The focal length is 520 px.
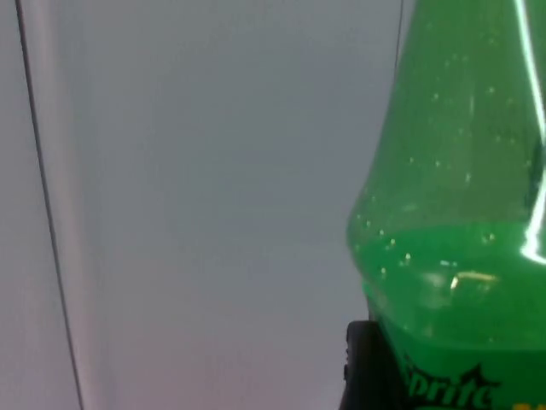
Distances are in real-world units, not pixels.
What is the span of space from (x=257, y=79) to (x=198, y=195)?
0.109 m

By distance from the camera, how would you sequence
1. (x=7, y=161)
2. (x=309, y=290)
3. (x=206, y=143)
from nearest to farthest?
1. (x=7, y=161)
2. (x=206, y=143)
3. (x=309, y=290)

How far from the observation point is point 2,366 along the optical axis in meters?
0.402

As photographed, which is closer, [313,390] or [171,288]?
[171,288]

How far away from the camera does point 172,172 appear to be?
0.425 metres

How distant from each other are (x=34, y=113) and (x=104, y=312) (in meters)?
0.170

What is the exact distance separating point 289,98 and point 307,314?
0.229 metres

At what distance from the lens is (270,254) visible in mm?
487

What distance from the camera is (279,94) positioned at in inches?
16.11

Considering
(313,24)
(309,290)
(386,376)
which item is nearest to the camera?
(386,376)

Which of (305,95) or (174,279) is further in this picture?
(174,279)

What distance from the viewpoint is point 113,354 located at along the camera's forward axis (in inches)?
18.11

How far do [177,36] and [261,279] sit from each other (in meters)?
0.233

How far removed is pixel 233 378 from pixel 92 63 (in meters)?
0.341

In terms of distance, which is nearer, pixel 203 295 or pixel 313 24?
pixel 313 24

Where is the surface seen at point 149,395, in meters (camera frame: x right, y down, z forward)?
(-0.120, 0.171, 0.501)

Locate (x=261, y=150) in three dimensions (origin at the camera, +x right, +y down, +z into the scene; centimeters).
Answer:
(-1.2, -5.3, 43.1)

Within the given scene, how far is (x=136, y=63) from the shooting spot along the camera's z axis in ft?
1.255

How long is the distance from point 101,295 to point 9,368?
85 millimetres

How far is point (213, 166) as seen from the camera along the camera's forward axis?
434 mm

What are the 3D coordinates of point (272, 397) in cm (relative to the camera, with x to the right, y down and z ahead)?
(-0.4, 20.1, 58.0)

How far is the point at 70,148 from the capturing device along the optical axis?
382 millimetres

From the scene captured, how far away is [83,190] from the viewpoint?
15.88 inches
